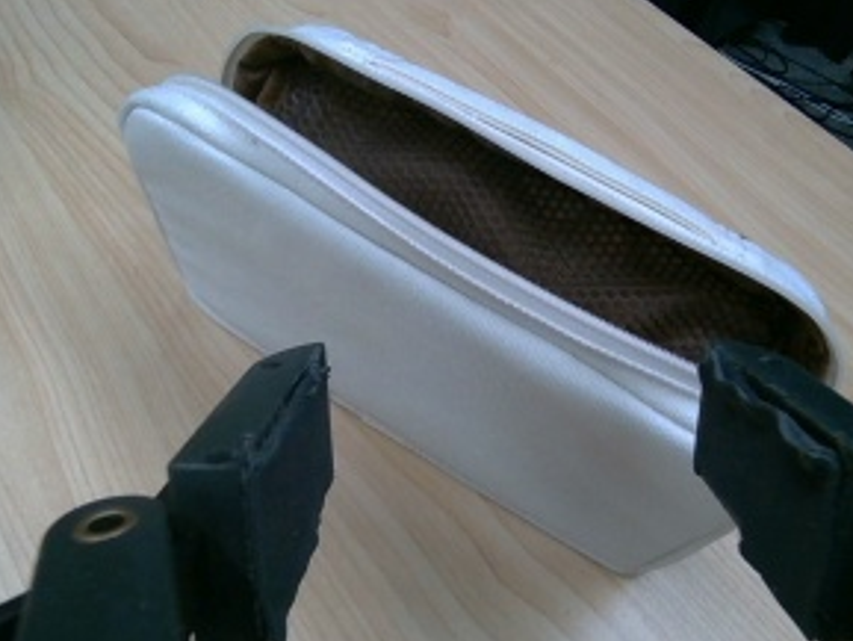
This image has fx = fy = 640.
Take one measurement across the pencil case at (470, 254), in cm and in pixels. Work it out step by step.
True span: about 11.5 cm
Edge pixels: (371, 421), (547, 127)
Span in the image = sqrt((547 - 371)^2 + (421 - 127)^2) = 343 px
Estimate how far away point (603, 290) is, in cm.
20.2
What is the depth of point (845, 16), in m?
1.990
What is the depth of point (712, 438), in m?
0.090
